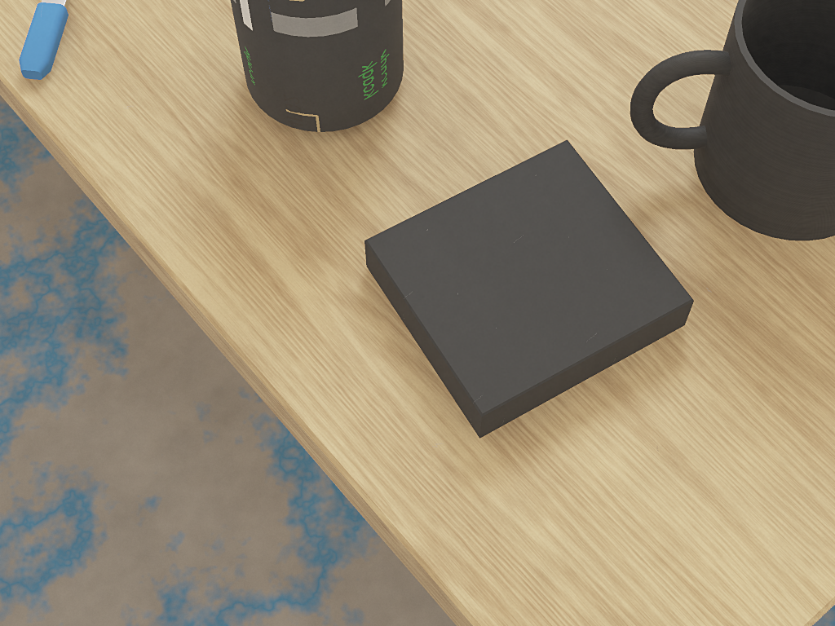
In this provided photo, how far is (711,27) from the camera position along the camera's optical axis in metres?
0.639

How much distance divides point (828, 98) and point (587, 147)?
118 mm

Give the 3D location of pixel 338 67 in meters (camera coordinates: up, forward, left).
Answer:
(0.107, 0.564, 0.034)

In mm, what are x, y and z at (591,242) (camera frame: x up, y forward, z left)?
(30, 553, -74)

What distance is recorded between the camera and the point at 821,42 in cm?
58.7

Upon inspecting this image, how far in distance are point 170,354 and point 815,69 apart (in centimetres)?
79.6

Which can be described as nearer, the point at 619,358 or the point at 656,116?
the point at 619,358

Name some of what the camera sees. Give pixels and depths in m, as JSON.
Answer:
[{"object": "mug", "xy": [758, 123], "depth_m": 0.528}]

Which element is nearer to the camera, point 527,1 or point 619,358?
point 619,358

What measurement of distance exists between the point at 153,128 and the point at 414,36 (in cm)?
13.5

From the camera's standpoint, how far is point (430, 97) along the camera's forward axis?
0.619m

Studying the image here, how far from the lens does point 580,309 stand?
1.763 ft

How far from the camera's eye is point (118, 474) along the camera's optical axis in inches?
47.24

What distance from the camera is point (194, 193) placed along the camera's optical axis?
594mm

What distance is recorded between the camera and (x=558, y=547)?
0.513 m

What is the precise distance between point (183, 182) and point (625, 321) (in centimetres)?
21.4

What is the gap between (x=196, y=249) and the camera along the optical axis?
58.0cm
